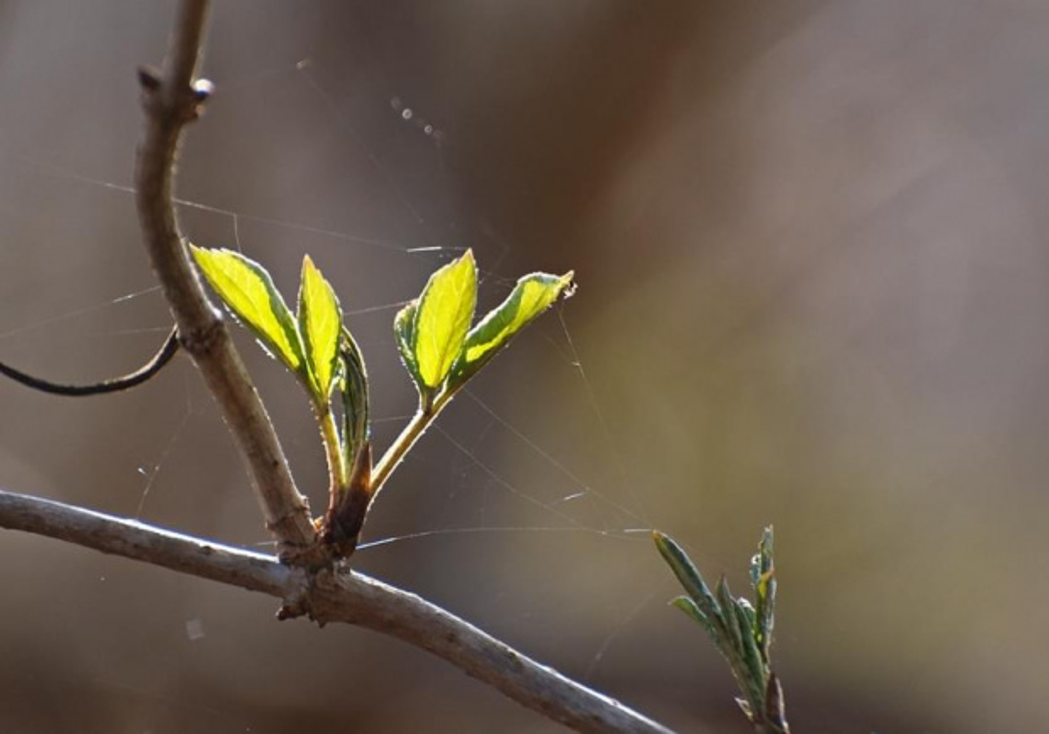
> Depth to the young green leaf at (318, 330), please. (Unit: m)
0.175
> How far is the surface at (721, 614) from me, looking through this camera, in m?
0.173
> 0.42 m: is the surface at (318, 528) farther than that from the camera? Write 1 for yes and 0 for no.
0
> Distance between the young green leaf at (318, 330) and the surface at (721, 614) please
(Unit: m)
0.055
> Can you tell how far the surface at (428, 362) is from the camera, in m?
0.181
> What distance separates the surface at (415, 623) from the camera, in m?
0.168
